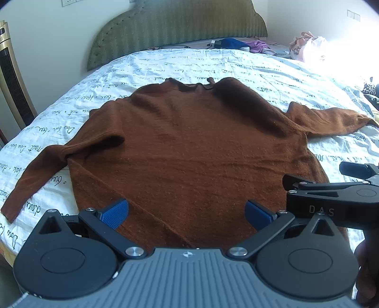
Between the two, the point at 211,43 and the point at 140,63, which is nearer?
the point at 140,63

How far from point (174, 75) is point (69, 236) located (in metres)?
0.523

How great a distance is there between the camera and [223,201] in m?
0.196

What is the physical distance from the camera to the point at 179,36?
1.111m

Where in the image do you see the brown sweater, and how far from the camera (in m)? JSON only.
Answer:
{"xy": [189, 147], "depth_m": 0.268}

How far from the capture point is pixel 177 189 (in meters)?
0.212

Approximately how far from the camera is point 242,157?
0.246m

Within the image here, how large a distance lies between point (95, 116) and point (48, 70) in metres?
0.895

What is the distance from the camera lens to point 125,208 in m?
0.128

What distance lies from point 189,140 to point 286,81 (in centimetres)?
44.5

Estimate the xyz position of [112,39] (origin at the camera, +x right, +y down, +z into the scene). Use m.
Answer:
(-0.458, -0.745, 0.843)

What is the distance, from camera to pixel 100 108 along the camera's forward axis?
307 mm

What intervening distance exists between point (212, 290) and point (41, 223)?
90mm

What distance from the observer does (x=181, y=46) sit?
110.4cm

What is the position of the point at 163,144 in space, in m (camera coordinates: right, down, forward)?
(-0.035, -0.023, 0.275)

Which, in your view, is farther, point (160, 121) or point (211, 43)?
point (211, 43)

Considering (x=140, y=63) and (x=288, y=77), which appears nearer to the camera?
(x=288, y=77)

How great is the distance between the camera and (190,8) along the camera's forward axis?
999 mm
